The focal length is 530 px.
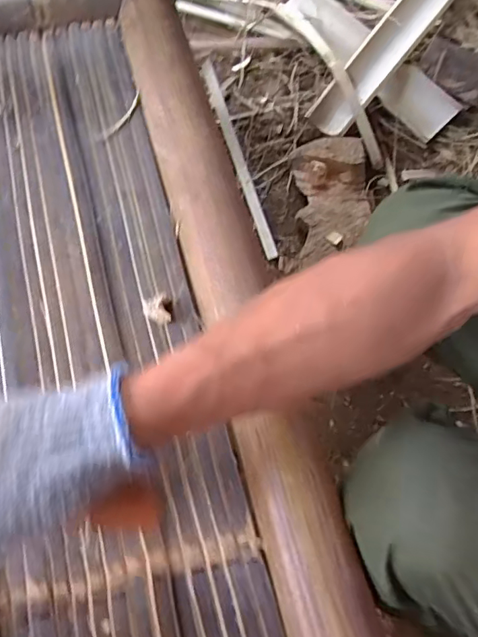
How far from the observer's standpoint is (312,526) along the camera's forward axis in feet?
1.154

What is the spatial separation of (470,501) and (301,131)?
652 millimetres

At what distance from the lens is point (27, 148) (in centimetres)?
44.9

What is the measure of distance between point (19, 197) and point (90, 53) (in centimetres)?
17.3

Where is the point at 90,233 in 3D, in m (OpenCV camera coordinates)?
(-0.122, -0.070, 0.422)

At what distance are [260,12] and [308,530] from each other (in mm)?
852

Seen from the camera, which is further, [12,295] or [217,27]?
[217,27]

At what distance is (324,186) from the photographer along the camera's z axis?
2.580 ft

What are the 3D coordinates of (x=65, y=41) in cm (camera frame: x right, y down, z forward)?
(-17.3, -27.6, 49.7)

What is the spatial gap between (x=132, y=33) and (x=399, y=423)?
418 millimetres

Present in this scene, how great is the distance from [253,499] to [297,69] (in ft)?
2.464

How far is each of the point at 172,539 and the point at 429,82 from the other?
0.794 m

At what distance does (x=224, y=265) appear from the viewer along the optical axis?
16.12 inches

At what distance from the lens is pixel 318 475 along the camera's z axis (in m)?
0.364

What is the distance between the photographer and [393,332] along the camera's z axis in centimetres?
31.9

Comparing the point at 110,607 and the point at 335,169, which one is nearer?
the point at 110,607

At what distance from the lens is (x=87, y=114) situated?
0.467 m

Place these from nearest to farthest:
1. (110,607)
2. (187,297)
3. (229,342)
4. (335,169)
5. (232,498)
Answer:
1. (229,342)
2. (110,607)
3. (232,498)
4. (187,297)
5. (335,169)

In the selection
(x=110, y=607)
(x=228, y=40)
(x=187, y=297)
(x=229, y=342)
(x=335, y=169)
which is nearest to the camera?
(x=229, y=342)

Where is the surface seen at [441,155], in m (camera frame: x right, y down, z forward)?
(0.322, -0.261, 0.847)

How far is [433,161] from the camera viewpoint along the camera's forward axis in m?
0.845

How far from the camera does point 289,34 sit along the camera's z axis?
876mm

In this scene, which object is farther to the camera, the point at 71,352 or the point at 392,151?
the point at 392,151
